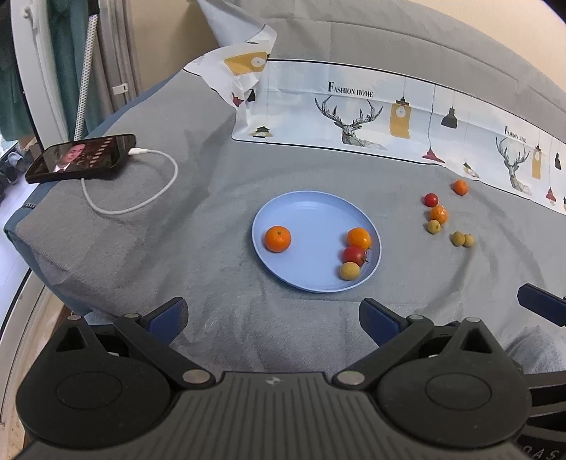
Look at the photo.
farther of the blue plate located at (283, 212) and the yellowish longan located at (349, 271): blue plate
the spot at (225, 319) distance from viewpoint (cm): 32
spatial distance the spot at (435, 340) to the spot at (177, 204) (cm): 34
